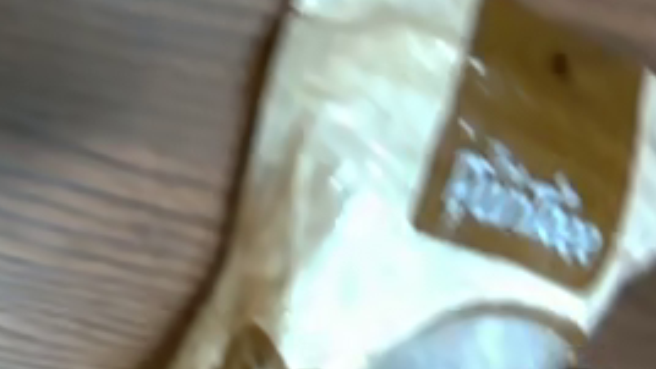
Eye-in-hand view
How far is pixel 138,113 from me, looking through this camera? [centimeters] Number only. 18.7
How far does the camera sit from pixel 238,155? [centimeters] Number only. 20.6
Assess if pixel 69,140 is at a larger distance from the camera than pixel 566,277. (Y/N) N
